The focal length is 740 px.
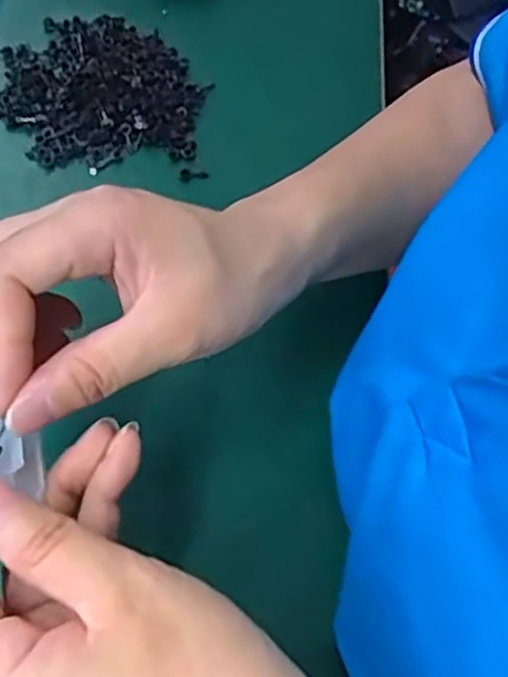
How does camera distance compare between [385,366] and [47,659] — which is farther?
[385,366]

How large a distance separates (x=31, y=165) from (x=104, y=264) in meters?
0.187

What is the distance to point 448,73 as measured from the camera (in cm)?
37.3

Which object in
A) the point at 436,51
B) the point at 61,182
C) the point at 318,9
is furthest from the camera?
the point at 436,51

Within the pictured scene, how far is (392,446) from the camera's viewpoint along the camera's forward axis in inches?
9.76

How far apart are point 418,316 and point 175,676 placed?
13.1cm

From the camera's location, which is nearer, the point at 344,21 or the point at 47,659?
the point at 47,659

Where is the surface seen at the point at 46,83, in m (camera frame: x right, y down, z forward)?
(-0.119, -0.147, 0.404)

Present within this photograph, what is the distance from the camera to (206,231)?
0.770 ft

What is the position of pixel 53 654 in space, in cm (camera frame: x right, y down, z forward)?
(-5.0, 7.7, 18.6)

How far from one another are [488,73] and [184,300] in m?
0.210

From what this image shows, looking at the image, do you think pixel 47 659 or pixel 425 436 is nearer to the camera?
pixel 47 659

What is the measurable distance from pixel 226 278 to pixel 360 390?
6.6 centimetres

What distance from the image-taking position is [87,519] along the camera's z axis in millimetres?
233

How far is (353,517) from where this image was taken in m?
0.271

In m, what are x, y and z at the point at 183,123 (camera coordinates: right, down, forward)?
(-0.041, -0.124, 0.413)

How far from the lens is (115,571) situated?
0.643 feet

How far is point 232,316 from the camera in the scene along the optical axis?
24.4 centimetres

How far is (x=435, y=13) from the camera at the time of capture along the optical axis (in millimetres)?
807

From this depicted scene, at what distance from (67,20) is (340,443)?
0.313 m

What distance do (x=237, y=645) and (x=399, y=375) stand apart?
0.099m

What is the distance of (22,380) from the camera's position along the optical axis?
0.222 m

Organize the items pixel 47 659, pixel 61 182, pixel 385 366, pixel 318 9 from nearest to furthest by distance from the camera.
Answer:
pixel 47 659 → pixel 385 366 → pixel 61 182 → pixel 318 9
